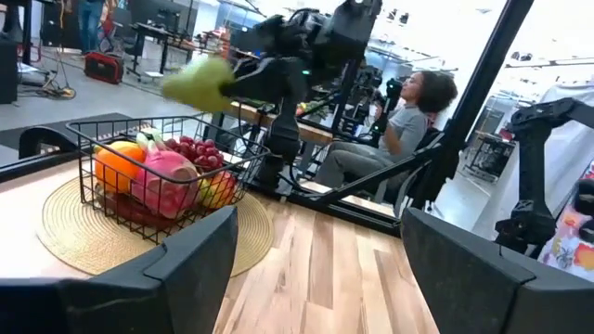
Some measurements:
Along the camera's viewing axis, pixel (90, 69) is 171 in out.
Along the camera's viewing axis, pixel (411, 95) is 76 in out.
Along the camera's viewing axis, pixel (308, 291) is 18 in out.
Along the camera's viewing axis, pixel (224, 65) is 16 in out.
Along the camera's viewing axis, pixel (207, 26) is 199 in out.
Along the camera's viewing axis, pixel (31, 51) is 136 in out.
